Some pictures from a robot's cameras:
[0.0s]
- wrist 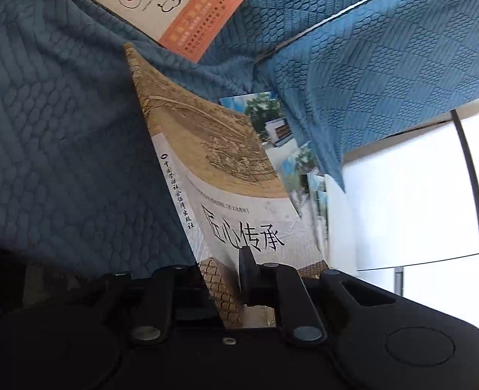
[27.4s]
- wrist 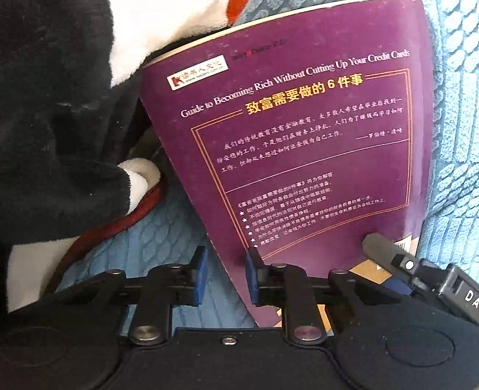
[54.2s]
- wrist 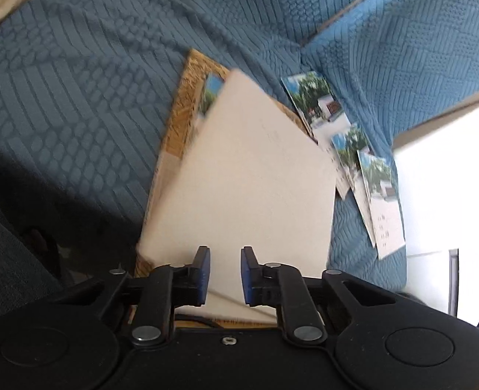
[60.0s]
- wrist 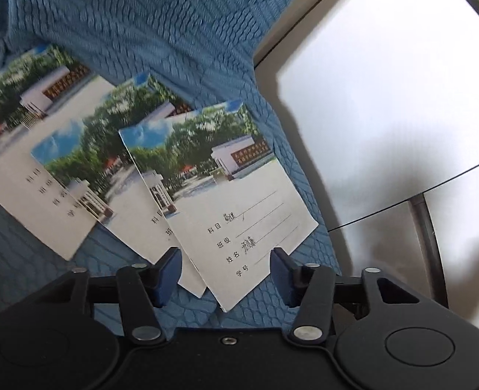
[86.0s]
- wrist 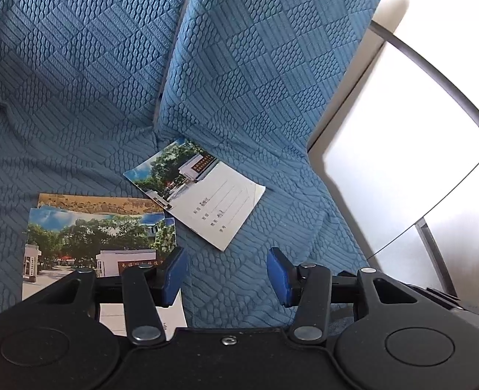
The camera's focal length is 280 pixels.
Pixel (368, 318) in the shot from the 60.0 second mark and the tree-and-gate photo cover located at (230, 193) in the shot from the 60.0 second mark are 25.8 cm apart.
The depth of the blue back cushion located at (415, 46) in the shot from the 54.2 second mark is 41.9 cm.
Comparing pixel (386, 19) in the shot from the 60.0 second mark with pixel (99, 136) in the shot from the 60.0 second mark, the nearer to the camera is pixel (99, 136) in the shot from the 60.0 second mark.
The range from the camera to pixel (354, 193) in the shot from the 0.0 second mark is 73.4 cm.
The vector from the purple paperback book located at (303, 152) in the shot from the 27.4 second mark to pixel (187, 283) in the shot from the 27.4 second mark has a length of 8.5 cm.
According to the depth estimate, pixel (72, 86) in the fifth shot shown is 41.4 cm from the camera.
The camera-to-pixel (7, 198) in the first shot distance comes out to 13.8 cm.
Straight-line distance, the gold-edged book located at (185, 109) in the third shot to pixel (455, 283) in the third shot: 68.0 cm.
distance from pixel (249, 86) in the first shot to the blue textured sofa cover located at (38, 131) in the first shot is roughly 31.8 cm
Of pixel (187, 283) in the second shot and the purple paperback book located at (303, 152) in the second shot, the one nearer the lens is pixel (187, 283) in the second shot.
